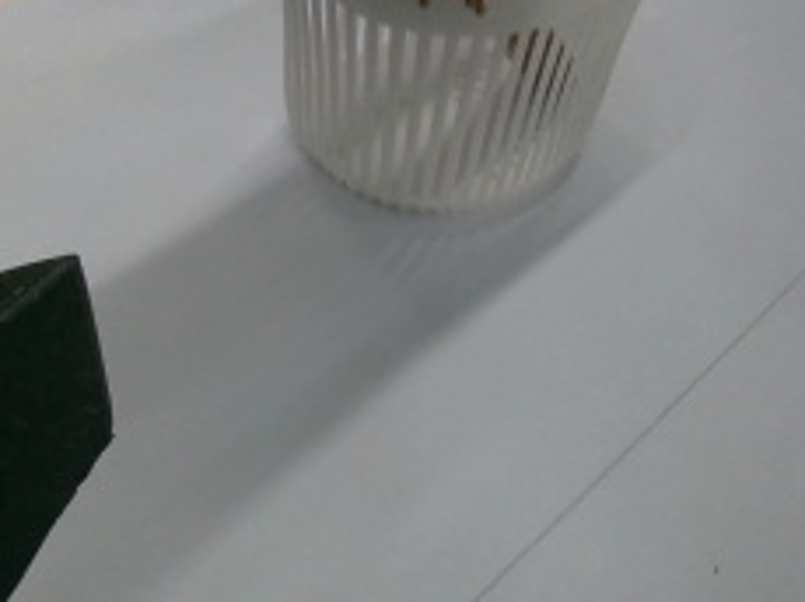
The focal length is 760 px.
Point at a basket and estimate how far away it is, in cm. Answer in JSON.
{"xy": [460, 99], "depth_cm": 23.3}
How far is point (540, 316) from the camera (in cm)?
26.2
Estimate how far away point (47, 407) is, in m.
0.077
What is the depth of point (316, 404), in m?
0.231
